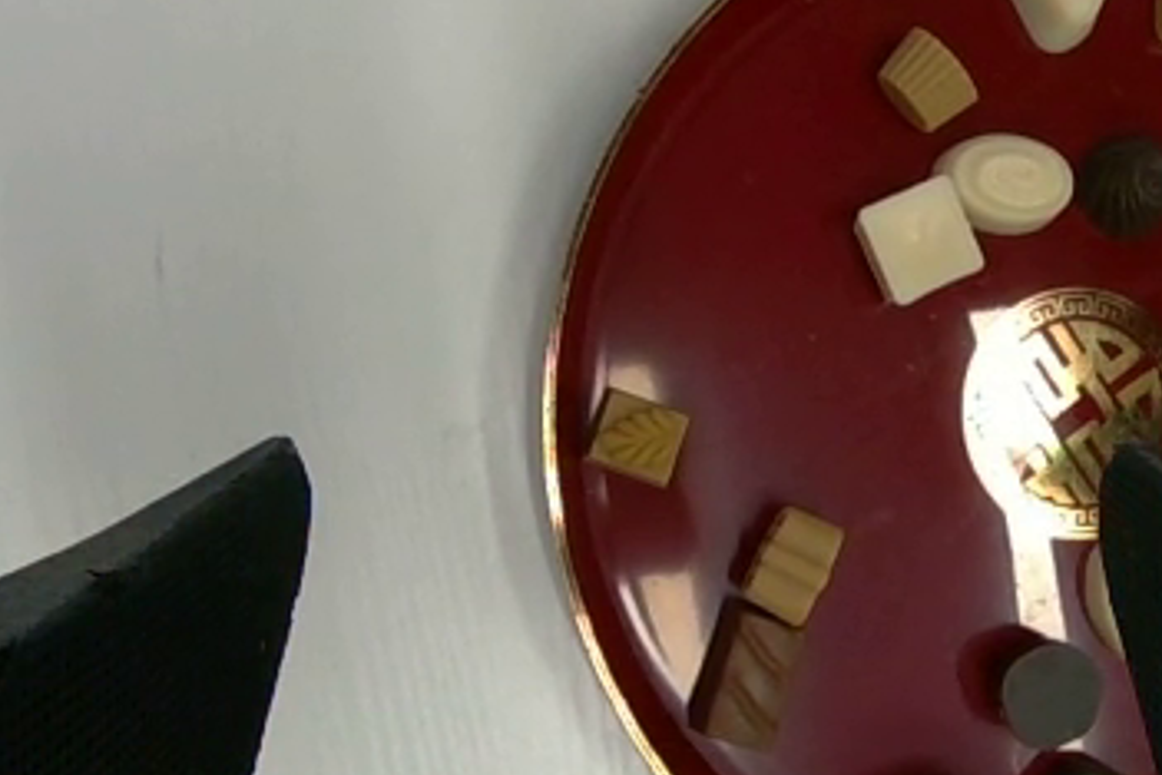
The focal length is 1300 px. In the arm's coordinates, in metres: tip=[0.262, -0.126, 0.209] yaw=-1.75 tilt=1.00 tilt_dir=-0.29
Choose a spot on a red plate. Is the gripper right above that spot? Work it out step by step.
Red plate: pixel (723, 299)
Where the gripper would land: (578, 475)
Offset right in the image ≈ 0.038 m
Offset up in the image ≈ 0.047 m
Image right, in the arm's axes = (cos(yaw), sin(yaw)) = (cos(-1.75), sin(-1.75)) = (-0.178, -0.984)
Image up, in the arm's axes = (-sin(yaw), cos(yaw)) = (0.984, -0.178)
Move = offset right × image right + offset up × image up = 0.038 × (-0.178, -0.984) + 0.047 × (0.984, -0.178) = (0.039, -0.046) m
New position = tip + move = (0.262, -0.126) + (0.039, -0.046) = (0.301, -0.172) m
Length of the move = √(0.039² + (-0.046)²) = 0.060 m
Lined up (within 0.02 m)? 0.060 ≥ 0.02, so no
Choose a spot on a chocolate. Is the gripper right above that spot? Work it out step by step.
Chocolate: pixel (1130, 173)
Where the gripper would land: (578, 475)
Offset right in the image ≈ 0.151 m
Offset up in the image ≈ 0.083 m
Image right, in the arm's axes = (cos(yaw), sin(yaw)) = (cos(-1.75), sin(-1.75)) = (-0.178, -0.984)
Image up, in the arm's axes = (-sin(yaw), cos(yaw)) = (0.984, -0.178)
Move = offset right × image right + offset up × image up = 0.151 × (-0.178, -0.984) + 0.083 × (0.984, -0.178) = (0.055, -0.163) m
New position = tip + move = (0.262, -0.126) + (0.055, -0.163) = (0.317, -0.289) m
Length of the move = √(0.055² + (-0.163)²) = 0.172 m
Lined up (within 0.02 m)? 0.172 ≥ 0.02, so no
